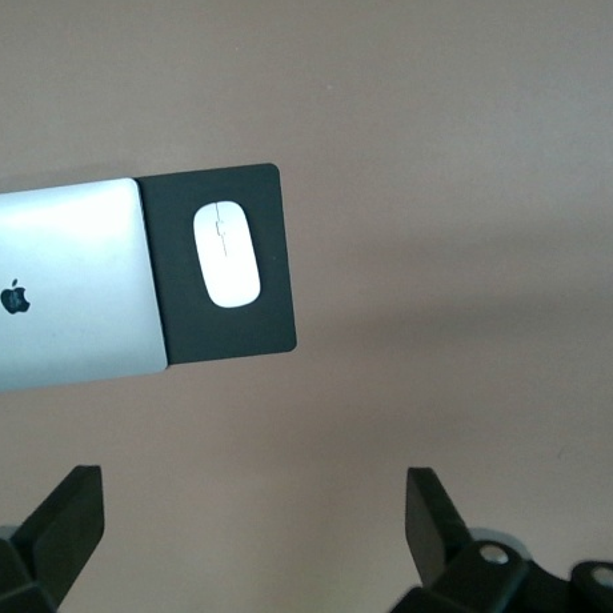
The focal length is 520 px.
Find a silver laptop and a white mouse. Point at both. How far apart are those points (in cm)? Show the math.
Silver laptop: at (23, 289), depth ≈ 55.2 cm
White mouse: at (221, 232), depth ≈ 54.6 cm
Offset in the image plane ≈ 22.3 cm
Depth offset = 55.2 - 54.6 = 0.6 cm
Total distance = sqrt(offset in the image plane^2 + depth offset^2) = sqrt(22.3^2 + 0.6^2) = 22.3 cm
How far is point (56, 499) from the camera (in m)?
0.128
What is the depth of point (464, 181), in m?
0.563
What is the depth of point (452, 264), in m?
0.578
